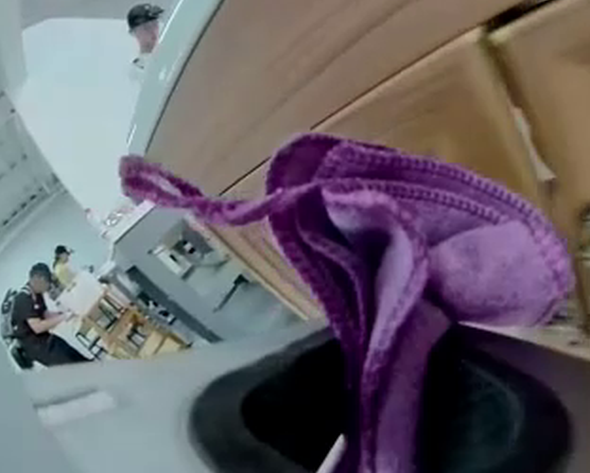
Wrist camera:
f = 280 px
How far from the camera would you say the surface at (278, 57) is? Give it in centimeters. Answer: I'd say 12.9 centimeters.
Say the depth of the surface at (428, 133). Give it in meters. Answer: 0.112 meters.
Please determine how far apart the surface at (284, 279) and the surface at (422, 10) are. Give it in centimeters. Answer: Close to 28.7 centimeters.
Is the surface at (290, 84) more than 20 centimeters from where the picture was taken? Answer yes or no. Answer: No.
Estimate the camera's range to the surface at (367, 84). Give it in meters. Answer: 0.113 meters.
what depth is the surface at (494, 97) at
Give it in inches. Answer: It's about 3.3 inches away.
